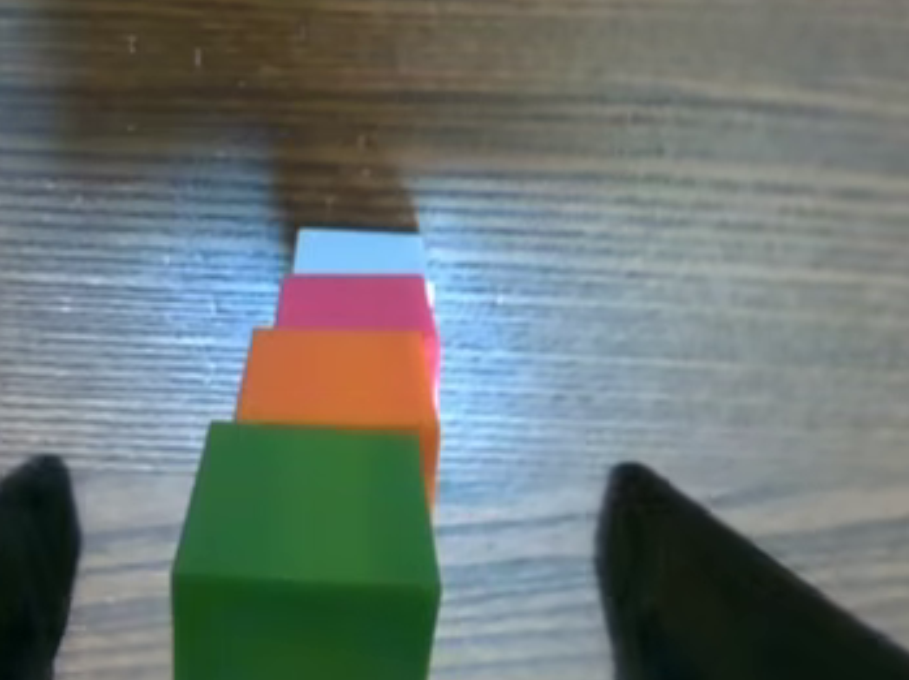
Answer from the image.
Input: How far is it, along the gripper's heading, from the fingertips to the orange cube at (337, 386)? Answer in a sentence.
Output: The forward distance from the fingertips along the gripper's axis to the orange cube at (337, 386) is 1.8 cm.
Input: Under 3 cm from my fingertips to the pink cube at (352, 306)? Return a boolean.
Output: false
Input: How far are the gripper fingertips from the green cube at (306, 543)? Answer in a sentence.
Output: The green cube at (306, 543) lies roughly 1.6 cm from the fingertips.
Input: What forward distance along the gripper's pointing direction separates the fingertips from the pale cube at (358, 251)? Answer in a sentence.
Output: In the pointing direction, the distance still to close between the jaws and the pale cube at (358, 251) is 8.0 cm.
